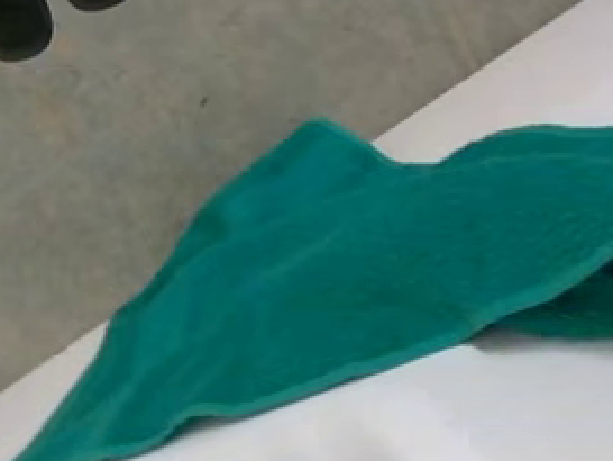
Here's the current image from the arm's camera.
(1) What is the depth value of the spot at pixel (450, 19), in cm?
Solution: 72.0 centimeters.
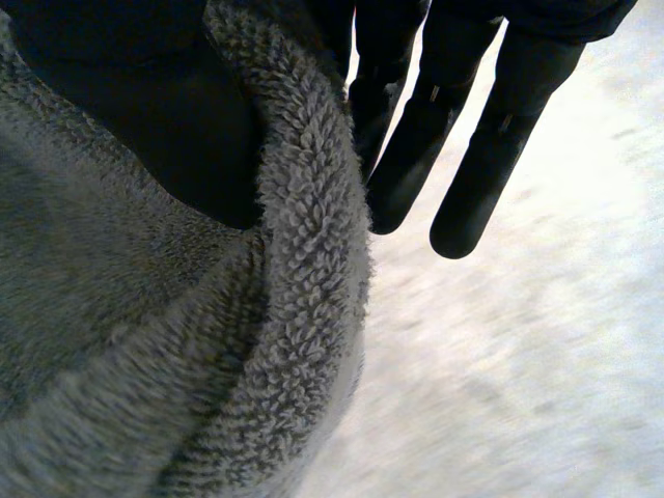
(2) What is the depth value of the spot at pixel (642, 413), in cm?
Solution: 49.1 centimeters.
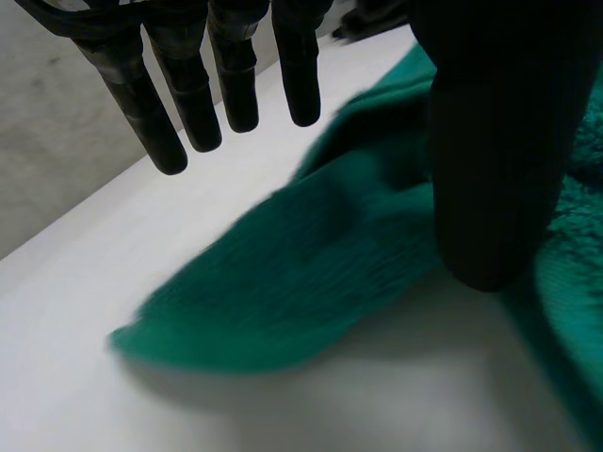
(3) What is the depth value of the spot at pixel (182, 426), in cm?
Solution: 13.8 centimeters.
